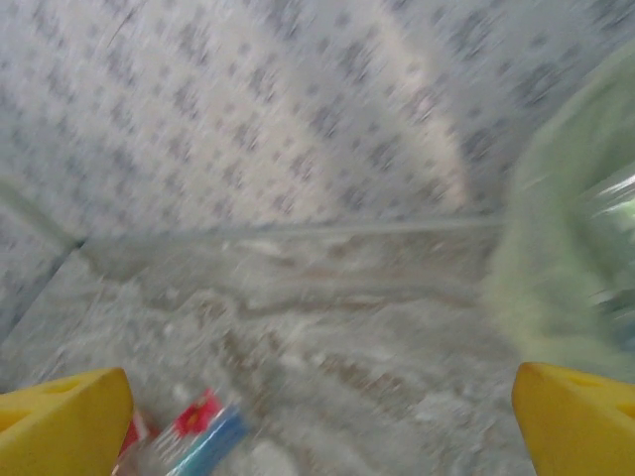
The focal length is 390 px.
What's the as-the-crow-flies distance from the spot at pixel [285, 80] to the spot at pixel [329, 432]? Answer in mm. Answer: 390 mm.
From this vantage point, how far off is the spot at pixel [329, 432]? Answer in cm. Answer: 39.8 cm.
